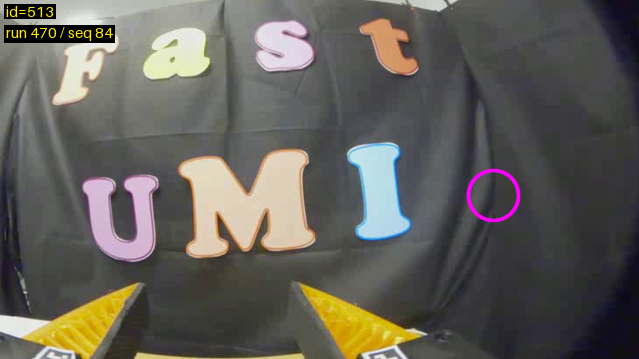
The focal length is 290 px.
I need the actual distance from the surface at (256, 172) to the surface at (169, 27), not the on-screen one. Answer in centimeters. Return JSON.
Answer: {"value_cm": 77.2}
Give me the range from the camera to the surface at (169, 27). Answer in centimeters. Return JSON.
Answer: {"value_cm": 85.3}
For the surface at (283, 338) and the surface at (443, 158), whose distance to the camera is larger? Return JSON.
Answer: {"value": "surface at (443, 158)"}
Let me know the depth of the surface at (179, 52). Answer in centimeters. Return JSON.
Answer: {"value_cm": 83.2}
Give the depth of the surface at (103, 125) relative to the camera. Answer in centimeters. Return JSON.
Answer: {"value_cm": 69.1}
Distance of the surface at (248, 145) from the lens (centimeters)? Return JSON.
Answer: {"value_cm": 80.8}
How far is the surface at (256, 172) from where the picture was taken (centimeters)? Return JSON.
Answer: {"value_cm": 79.4}
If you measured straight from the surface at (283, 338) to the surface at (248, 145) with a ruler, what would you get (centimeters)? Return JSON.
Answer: {"value_cm": 67.5}
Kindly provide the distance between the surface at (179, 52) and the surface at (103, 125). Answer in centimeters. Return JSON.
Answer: {"value_cm": 41.5}
